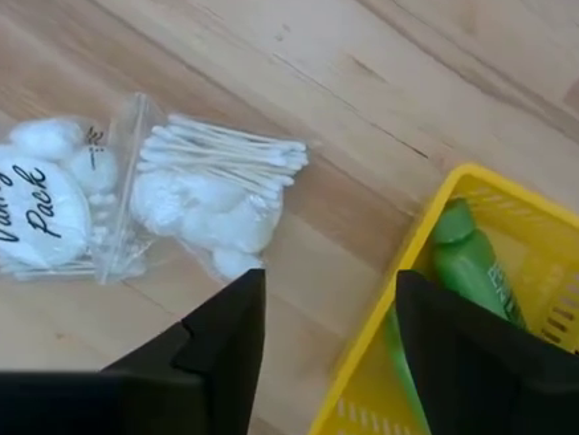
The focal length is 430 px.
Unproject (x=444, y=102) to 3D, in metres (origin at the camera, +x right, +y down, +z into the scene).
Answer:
(0.084, -0.062, 0.231)

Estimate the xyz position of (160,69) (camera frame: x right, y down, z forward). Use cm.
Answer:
(-7.0, -8.1, 23.2)

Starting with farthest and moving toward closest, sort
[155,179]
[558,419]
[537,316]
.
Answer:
1. [537,316]
2. [155,179]
3. [558,419]

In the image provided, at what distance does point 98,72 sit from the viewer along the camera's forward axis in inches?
9.17

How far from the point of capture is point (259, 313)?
0.093 metres

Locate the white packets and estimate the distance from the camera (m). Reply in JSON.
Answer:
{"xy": [32, 204], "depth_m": 0.216}

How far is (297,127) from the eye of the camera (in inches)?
9.23

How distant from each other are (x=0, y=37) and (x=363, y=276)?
0.787 feet

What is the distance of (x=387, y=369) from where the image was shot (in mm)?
245

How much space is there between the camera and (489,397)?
6.4 cm

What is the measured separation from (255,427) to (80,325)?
11.9cm

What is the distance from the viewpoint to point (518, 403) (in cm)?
5.7

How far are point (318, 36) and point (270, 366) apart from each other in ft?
0.614

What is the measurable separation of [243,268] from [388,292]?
0.075 meters

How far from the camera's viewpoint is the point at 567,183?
23.4 centimetres

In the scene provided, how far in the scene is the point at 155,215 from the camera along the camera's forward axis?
214 mm

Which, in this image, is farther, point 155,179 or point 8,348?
point 8,348

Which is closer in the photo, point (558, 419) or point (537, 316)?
point (558, 419)

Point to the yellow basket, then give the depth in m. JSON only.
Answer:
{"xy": [555, 304], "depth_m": 0.236}
